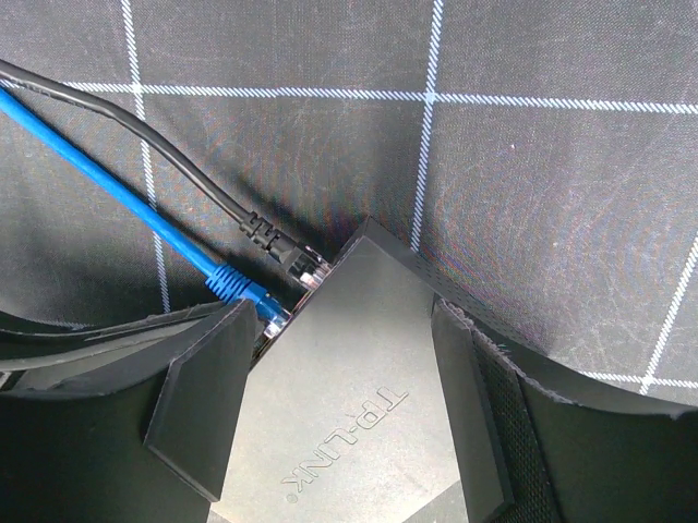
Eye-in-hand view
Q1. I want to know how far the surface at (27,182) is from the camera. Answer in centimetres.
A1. Roughly 17.9 cm.

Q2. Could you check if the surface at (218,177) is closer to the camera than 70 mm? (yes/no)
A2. No.

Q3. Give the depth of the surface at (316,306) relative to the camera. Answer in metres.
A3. Roughly 0.151 m.

